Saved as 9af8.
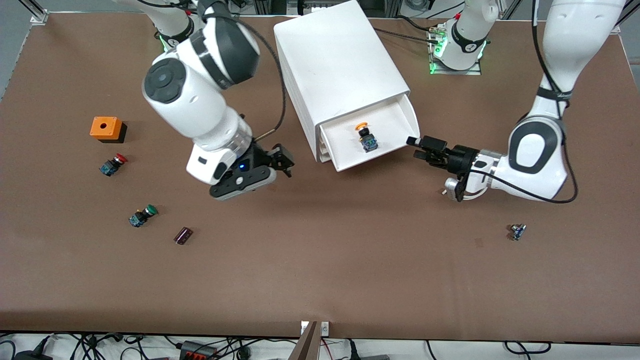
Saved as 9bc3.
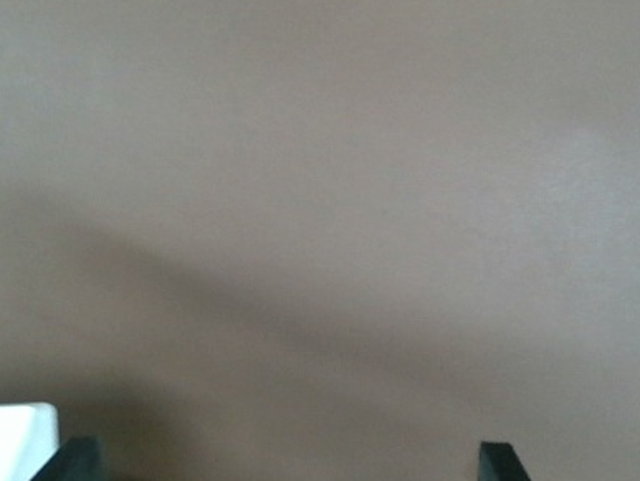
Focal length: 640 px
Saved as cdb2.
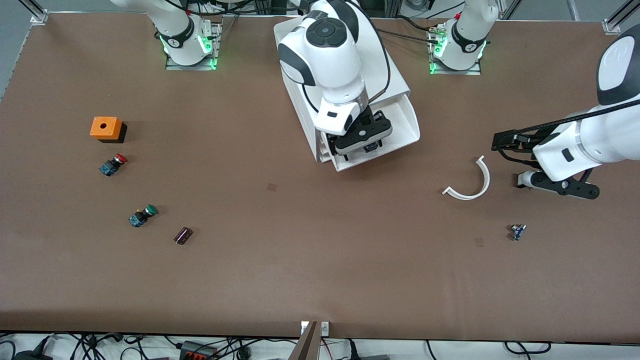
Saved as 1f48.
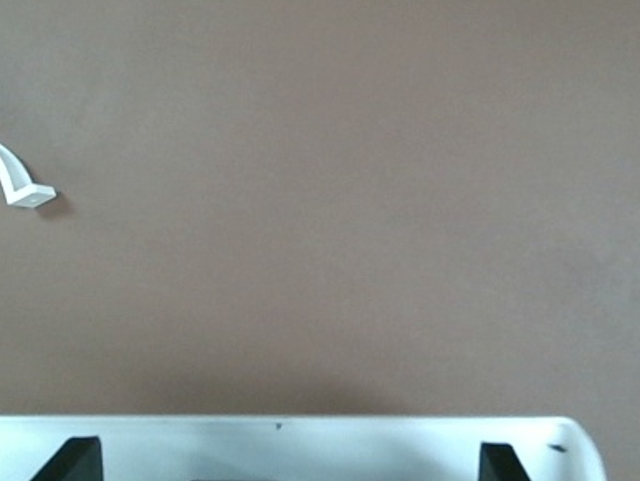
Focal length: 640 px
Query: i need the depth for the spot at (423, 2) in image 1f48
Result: 0.453 meters.
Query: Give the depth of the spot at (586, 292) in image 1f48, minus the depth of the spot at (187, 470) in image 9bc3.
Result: -0.111 meters.
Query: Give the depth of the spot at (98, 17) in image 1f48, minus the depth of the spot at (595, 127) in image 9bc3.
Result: 0.071 meters.
